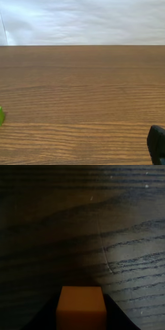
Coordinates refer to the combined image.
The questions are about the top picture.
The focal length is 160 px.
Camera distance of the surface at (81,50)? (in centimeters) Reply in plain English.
Somewhere near 57.9 cm.
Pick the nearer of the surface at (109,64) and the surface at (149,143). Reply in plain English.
The surface at (149,143) is closer to the camera.
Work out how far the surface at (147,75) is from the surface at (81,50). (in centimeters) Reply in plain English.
Somewhere around 24.3 cm.
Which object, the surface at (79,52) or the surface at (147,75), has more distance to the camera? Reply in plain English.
The farther one is the surface at (79,52).
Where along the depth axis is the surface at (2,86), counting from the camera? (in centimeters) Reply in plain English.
It's about 38.7 cm away.
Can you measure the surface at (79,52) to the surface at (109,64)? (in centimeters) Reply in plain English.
Best guess: 12.6 cm.
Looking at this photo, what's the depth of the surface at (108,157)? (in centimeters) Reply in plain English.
It's roughly 25.2 cm from the lens.
